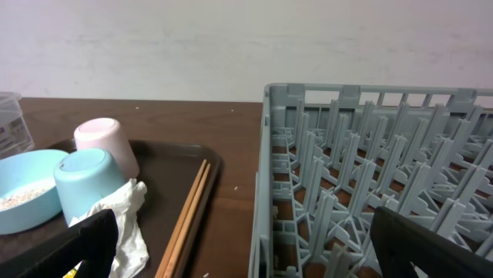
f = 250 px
Say how far the tool tip is from the brown tray at pixel x=170, y=161.
Approximately 33 centimetres.
Need the left-right offset of the rice at pixel x=18, y=196 wrt the fingertips.
30 centimetres left, more or less.
